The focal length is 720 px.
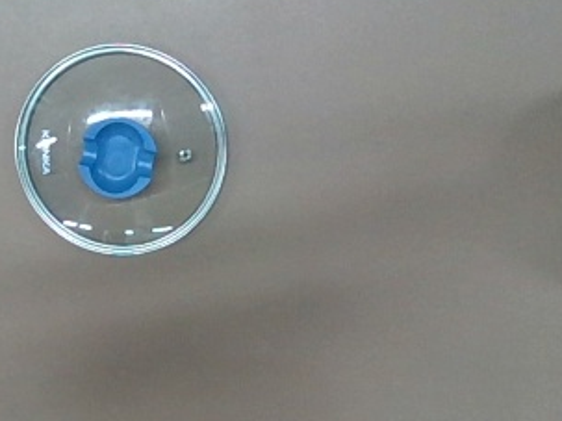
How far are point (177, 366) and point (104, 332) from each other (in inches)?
2.73

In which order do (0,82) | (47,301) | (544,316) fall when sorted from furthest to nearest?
(544,316) → (47,301) → (0,82)

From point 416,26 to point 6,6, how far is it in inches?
12.79

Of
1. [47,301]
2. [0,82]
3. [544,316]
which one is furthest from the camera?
[544,316]

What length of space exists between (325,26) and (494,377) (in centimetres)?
34.1

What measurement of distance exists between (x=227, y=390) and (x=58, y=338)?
0.154 metres

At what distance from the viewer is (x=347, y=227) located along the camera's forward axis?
0.615 meters

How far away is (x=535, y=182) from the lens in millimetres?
631

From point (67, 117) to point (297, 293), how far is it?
0.794 ft

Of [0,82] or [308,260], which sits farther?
[308,260]

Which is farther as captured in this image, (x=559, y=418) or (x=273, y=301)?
(x=559, y=418)

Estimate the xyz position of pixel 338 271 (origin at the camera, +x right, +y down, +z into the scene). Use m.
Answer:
(0.047, 0.052, 0.622)

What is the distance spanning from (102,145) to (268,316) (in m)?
0.208

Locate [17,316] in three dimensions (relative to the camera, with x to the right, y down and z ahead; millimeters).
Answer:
(-224, 90, 589)

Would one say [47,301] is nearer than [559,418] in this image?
Yes

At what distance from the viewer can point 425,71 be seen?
1.969ft

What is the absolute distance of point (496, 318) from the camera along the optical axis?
650 mm

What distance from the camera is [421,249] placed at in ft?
2.062

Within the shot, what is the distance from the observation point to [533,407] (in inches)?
26.40

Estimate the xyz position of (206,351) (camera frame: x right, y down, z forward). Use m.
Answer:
(-0.065, 0.122, 0.618)

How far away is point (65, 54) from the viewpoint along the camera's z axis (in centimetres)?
55.6

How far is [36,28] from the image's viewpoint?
0.549 meters

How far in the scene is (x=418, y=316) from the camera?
639 mm
